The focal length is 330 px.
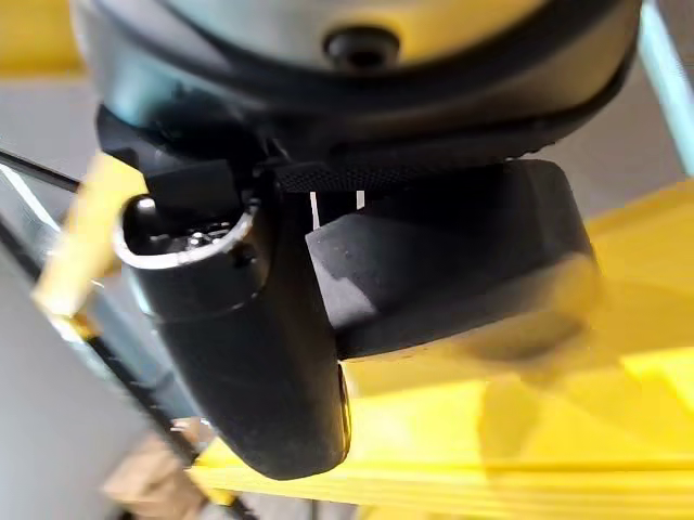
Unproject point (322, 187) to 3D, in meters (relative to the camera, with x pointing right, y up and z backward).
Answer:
(-0.005, 0.017, -0.067)

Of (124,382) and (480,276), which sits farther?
(124,382)

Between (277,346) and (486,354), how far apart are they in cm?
8.9

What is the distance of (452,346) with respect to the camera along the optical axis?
8.6 centimetres

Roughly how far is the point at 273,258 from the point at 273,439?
45 mm

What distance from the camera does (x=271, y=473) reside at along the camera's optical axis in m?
0.09

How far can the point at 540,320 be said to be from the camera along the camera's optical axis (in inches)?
3.39

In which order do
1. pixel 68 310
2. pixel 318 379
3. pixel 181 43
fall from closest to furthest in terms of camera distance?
pixel 181 43
pixel 318 379
pixel 68 310

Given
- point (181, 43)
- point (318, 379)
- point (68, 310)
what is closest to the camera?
point (181, 43)

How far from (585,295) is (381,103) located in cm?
7.2

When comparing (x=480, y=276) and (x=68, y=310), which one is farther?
(x=68, y=310)

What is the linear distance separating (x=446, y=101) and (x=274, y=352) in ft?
0.18

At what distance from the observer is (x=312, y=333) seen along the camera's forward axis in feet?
0.24

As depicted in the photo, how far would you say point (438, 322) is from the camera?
8.1 centimetres

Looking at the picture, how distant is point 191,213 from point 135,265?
1.3cm

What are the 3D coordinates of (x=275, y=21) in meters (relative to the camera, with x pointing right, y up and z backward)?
(-0.009, 0.032, -0.043)

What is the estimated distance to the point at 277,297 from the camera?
2.45 inches

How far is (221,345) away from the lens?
63 mm

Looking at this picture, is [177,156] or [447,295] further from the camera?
[447,295]

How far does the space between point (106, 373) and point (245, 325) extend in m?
0.70

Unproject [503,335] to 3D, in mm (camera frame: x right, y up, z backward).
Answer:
(45, -18, -92)

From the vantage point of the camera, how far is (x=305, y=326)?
70 millimetres

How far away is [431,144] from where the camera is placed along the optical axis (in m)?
0.06
